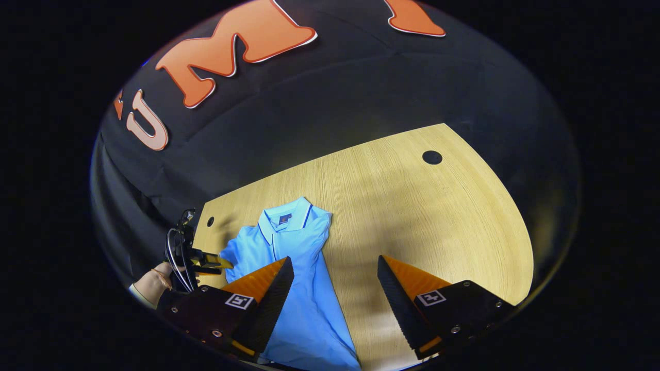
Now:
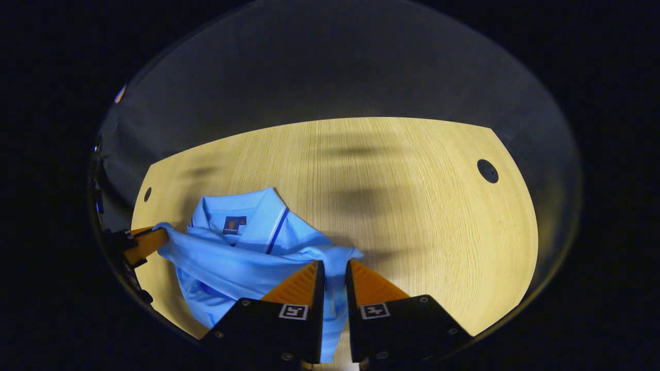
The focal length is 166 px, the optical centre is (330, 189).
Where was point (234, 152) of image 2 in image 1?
[275, 184]
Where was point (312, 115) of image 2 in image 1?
[314, 154]
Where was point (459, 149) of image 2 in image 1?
[408, 150]
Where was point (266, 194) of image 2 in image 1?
[300, 200]
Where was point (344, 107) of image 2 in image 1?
[330, 146]
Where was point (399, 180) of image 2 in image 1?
[366, 180]
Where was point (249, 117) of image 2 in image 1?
[279, 162]
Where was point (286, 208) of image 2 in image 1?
[311, 204]
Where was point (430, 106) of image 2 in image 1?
[382, 128]
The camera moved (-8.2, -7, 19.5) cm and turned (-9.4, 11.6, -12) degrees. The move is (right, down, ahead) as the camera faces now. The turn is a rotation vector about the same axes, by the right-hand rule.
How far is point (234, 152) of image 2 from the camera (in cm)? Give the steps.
Same point in image 1: (275, 184)
Lens distortion: too large to triangulate
Depth by eye ≈ 29.8 cm
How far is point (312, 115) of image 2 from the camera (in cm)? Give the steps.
Same point in image 1: (314, 154)
Lens distortion: too large to triangulate
Depth by eye ≈ 28.7 cm
